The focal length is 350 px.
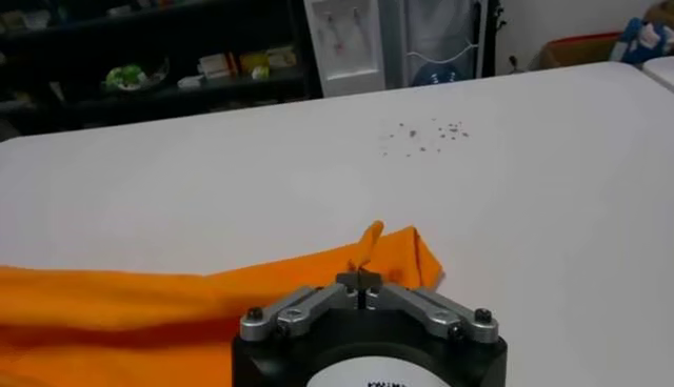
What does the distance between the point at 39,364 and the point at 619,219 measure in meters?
0.526

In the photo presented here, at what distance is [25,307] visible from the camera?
301mm

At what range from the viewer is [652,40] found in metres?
1.404

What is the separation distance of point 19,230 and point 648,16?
2.379 m

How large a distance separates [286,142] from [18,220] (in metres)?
0.399

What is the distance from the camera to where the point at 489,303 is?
27.3 cm

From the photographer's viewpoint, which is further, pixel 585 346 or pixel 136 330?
pixel 136 330

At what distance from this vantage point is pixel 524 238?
31.5cm

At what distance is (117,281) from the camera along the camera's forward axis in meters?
0.314

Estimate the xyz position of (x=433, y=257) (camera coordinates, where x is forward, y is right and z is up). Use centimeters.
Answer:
(30.7, 8.2, -5.5)

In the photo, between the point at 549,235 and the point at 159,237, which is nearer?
the point at 549,235

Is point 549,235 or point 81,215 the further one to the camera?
point 81,215

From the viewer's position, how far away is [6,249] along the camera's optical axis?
0.440 metres

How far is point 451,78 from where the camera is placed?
162.1 cm

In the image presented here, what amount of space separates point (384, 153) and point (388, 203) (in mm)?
100

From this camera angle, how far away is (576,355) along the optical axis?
23.3 centimetres

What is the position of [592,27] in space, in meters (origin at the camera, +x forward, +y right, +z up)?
(1.715, 1.263, 0.839)

